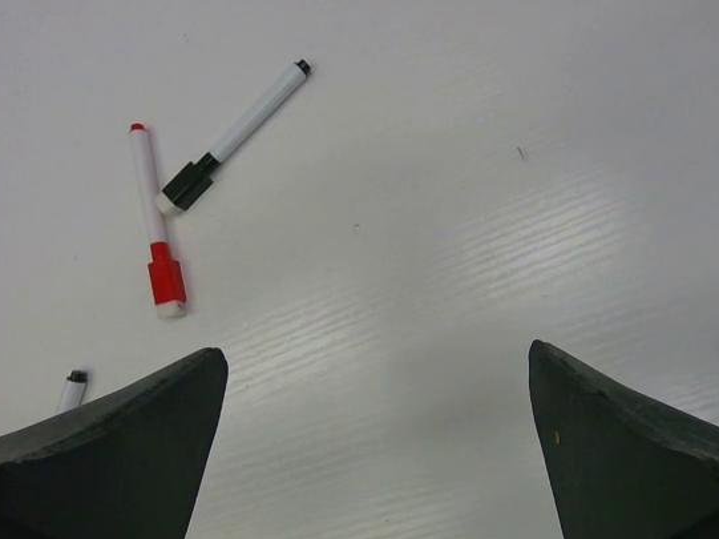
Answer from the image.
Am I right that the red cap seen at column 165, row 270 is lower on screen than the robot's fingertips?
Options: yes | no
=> no
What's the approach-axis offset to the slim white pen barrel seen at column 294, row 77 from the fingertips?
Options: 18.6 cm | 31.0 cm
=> 18.6 cm
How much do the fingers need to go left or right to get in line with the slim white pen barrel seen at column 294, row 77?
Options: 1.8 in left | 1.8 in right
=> 1.8 in left
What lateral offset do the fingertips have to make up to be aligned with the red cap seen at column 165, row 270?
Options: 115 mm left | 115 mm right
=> 115 mm left
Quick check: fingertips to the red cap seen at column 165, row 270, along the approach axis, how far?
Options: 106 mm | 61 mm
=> 106 mm
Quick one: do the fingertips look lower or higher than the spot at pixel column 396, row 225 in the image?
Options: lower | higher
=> lower
